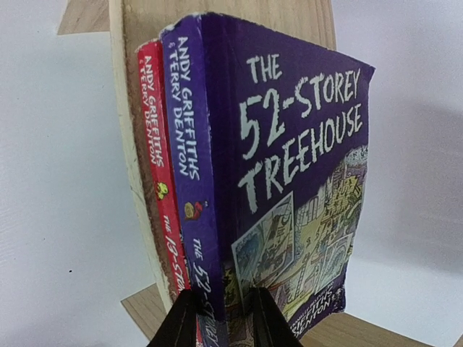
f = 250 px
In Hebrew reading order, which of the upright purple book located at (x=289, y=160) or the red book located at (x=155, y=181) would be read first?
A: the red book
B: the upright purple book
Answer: B
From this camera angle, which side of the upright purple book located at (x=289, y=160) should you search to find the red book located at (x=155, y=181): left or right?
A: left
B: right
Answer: A
